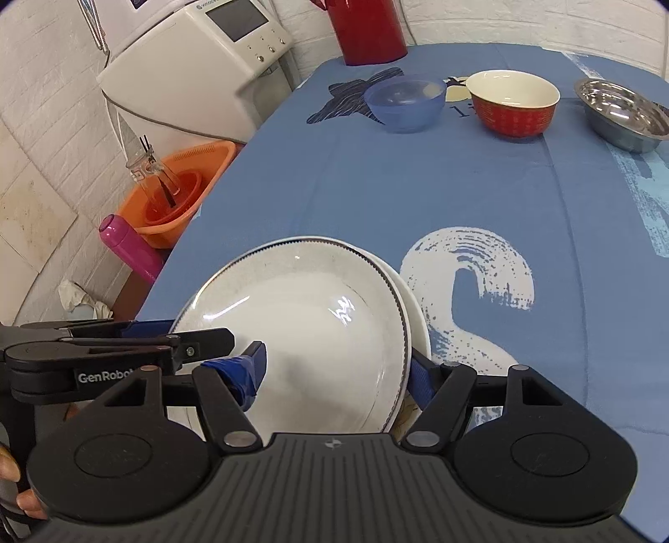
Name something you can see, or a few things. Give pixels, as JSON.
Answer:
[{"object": "blue bowl", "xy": [404, 102]}, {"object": "steel bowl", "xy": [623, 115]}, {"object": "red bowl", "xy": [517, 104]}]

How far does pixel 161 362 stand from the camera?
0.124 meters

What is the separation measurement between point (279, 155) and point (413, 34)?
474mm

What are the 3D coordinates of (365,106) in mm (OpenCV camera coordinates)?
(46, -243, 410)

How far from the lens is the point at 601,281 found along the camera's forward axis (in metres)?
0.170

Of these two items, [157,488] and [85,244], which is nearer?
[157,488]

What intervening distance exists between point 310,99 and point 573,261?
0.482 metres

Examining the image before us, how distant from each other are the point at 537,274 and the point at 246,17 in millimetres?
709

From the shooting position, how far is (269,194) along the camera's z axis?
1.143 ft

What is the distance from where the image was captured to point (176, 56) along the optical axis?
468 millimetres

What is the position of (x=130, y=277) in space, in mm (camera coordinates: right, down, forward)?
(-527, 12, 684)

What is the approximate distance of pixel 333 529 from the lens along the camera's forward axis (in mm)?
35

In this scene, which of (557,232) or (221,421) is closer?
(221,421)

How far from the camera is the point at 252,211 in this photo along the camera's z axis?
0.339 meters

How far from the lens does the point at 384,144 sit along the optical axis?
0.336 m

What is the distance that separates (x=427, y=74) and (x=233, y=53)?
362 millimetres

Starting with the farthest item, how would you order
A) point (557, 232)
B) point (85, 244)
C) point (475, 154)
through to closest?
point (85, 244) > point (475, 154) > point (557, 232)

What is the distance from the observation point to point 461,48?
1.587 feet
